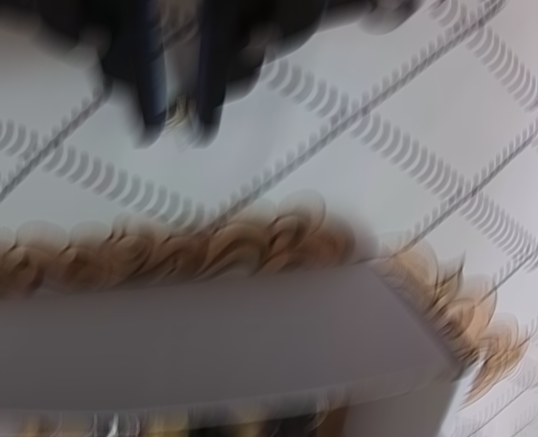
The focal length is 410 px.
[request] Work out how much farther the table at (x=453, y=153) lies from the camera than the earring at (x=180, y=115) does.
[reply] 25 mm
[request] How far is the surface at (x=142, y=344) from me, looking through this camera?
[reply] 110 mm
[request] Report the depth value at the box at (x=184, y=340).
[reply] 112 mm
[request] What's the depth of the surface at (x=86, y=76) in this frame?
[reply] 117 mm
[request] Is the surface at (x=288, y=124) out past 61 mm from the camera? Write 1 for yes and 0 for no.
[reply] 1
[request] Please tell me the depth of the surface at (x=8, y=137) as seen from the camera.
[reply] 118 mm
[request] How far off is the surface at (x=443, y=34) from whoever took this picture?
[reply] 135 mm
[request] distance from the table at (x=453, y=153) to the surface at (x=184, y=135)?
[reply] 105 mm
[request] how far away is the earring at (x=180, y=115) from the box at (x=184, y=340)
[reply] 71 mm
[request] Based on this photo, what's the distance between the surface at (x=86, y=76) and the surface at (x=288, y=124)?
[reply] 68 mm
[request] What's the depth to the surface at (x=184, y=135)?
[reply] 132 mm
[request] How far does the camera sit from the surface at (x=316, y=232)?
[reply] 154 mm
